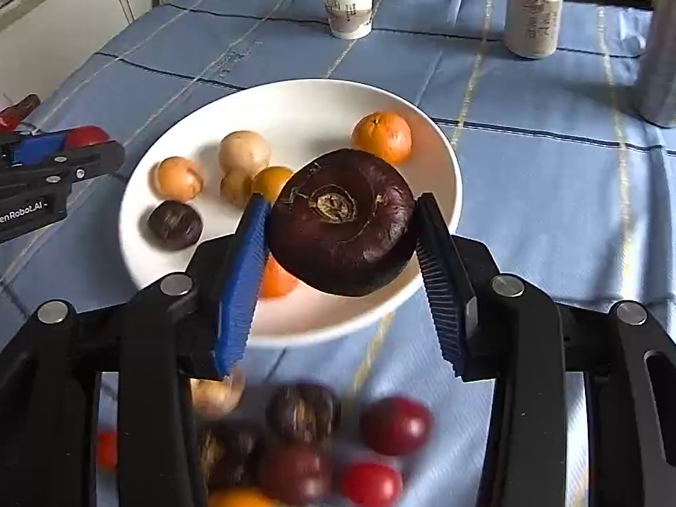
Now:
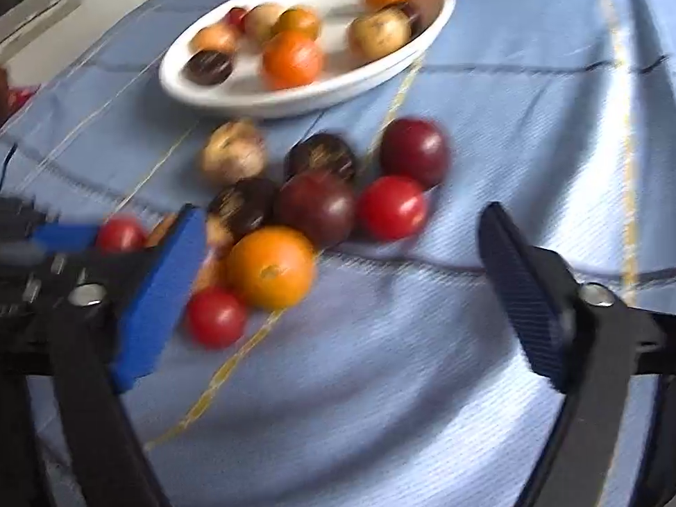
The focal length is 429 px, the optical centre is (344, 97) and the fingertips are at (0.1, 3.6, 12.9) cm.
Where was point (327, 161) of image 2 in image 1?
[309, 422]
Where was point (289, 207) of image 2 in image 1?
[270, 481]
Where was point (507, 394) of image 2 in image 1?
out of view
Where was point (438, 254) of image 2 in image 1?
out of view
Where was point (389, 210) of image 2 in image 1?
[367, 497]
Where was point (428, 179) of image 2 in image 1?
[408, 453]
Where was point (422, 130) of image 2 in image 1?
[407, 410]
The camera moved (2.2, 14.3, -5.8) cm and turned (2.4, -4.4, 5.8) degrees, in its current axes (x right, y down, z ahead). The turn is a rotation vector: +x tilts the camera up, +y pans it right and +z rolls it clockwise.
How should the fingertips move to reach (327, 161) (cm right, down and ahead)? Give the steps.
In image 1: (309, 422)
Lens distortion: too large to triangulate
Depth by eye ≈ 22.7 cm
Right of the camera = (x − centre x) × depth / focal length = (327 − 344) × 22.7 / 429 = -0.9 cm
Down from the camera = (y − centre y) × depth / focal length = (161 − 97) × 22.7 / 429 = 3.4 cm
Offset = (right, down, depth) − fingertips = (-0.9, 3.4, 22.7) − (0.1, 3.6, 12.9) = (-1.0, -0.2, 9.8) cm
Would the fingertips close on that exact spot? no
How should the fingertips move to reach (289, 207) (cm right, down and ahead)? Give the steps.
In image 1: (270, 481)
Lens distortion: too large to triangulate
Depth by eye ≈ 19.1 cm
Right of the camera ≈ -2.5 cm
Down from the camera ≈ 5.1 cm
Offset = (right, down, depth) − fingertips = (-2.5, 5.1, 19.1) − (0.1, 3.6, 12.9) = (-2.6, 1.5, 6.2) cm
Would the fingertips close on that exact spot? no
